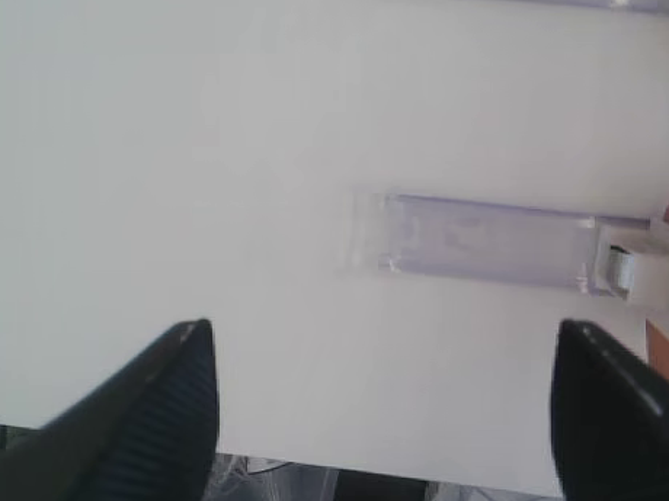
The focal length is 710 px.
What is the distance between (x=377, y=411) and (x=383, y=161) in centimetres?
11.1

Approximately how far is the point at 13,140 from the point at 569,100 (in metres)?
0.23

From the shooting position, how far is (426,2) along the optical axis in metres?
0.28

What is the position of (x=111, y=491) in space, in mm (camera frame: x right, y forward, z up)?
(-24, 81, -26)

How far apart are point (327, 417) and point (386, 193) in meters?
0.10

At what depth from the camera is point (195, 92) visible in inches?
11.70

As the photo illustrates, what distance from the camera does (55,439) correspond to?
8.5cm

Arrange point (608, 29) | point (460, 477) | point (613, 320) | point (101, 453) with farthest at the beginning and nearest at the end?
point (460, 477) → point (613, 320) → point (608, 29) → point (101, 453)

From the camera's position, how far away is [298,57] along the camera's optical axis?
28.9 centimetres

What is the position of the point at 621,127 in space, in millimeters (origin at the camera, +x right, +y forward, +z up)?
(117, 282, 50)

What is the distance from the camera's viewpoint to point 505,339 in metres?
0.31

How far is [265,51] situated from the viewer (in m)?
0.29

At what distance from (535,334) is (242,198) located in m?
0.14

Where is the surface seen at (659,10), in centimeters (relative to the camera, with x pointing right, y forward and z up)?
(12.9, 26.9, 9.5)

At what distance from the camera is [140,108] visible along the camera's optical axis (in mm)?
301

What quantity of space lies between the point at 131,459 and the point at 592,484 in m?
0.06

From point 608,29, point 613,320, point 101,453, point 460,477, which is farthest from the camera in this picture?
point 460,477

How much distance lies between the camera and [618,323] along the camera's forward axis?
0.30m

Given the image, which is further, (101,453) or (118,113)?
(118,113)

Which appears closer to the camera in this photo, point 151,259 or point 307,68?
point 307,68

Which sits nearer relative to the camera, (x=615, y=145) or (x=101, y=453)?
(x=101, y=453)

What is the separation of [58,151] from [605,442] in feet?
0.89

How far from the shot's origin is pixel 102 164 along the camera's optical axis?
30.9cm
